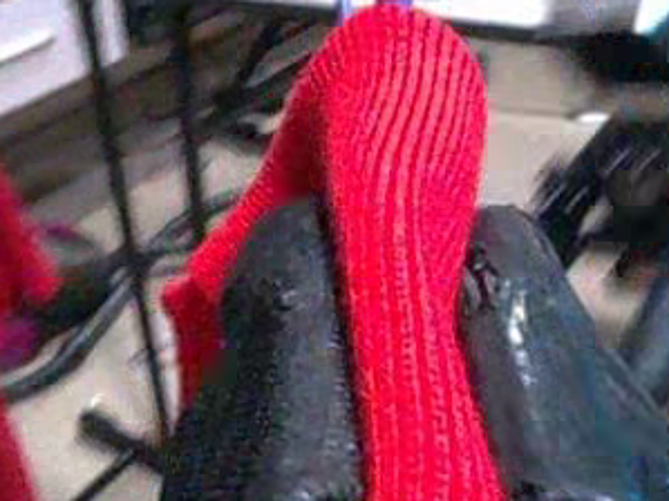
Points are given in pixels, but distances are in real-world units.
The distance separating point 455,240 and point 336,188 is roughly 0.4 inches.
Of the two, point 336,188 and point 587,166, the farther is point 587,166.
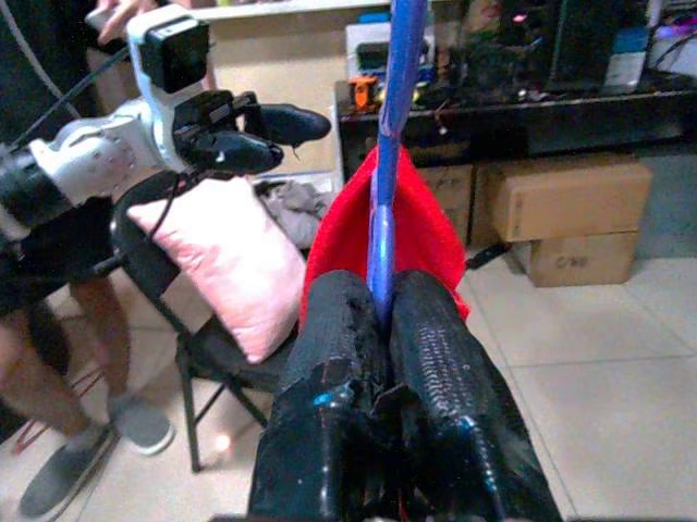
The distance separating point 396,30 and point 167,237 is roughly 32.0 inches.
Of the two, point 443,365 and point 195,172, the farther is point 195,172.
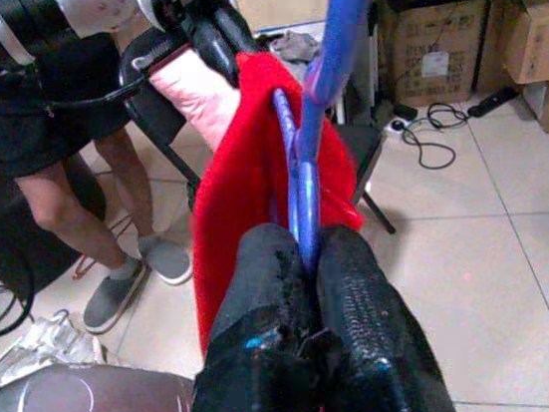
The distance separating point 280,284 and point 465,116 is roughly 64.4 inches.
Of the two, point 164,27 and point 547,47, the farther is point 547,47.
